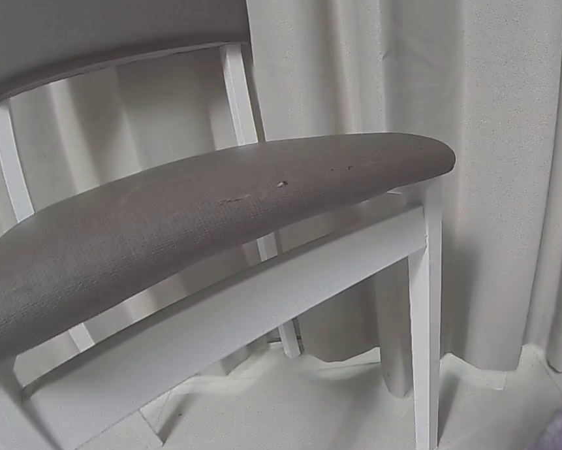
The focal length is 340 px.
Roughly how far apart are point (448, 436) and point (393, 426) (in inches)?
3.78

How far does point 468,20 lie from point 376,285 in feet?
1.307

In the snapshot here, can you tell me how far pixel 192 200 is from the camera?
0.168 meters

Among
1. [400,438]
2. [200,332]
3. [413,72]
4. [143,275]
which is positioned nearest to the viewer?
[143,275]

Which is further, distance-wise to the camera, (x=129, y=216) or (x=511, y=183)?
(x=511, y=183)

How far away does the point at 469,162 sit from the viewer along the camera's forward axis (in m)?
0.444

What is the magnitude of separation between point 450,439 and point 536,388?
0.208m

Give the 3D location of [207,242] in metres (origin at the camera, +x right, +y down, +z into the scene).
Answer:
(-0.034, 0.008, 0.166)

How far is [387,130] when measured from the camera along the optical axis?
0.379 m

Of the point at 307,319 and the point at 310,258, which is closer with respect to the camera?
the point at 310,258

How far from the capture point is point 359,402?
1.774 feet

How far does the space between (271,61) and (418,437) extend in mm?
583

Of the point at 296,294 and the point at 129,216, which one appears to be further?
the point at 296,294

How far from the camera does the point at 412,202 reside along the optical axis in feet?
0.947

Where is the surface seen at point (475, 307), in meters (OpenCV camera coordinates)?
(0.318, 0.129, 0.485)

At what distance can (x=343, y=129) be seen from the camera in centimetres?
49.5

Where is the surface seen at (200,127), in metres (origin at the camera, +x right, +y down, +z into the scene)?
(-0.137, -0.161, 0.595)

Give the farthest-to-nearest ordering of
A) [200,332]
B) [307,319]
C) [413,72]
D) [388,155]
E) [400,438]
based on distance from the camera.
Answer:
[307,319], [400,438], [413,72], [388,155], [200,332]

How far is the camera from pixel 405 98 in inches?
15.04

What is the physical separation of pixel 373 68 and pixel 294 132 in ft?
0.543

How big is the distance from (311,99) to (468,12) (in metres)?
0.245

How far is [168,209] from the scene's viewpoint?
0.538ft

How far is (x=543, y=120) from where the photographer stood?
345mm
